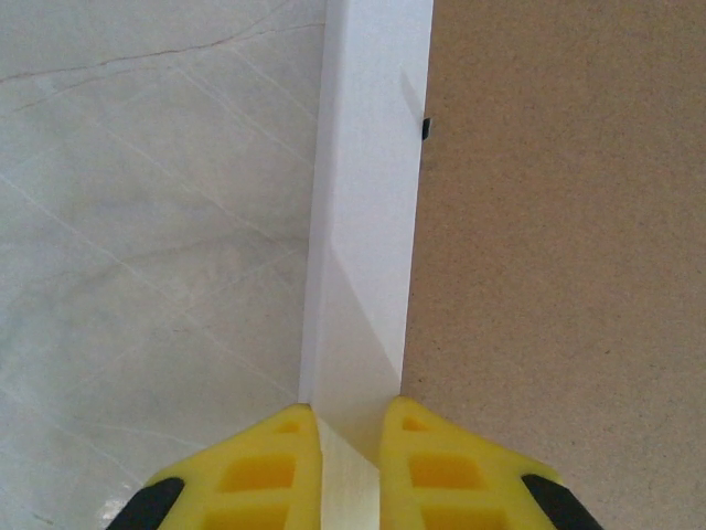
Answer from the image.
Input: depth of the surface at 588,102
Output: 12.2 centimetres
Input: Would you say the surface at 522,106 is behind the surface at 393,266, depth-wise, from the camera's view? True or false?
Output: true
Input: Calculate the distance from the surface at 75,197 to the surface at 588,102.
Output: 13.6 centimetres
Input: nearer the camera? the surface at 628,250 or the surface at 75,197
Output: the surface at 75,197
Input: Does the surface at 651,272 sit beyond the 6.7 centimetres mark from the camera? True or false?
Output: true
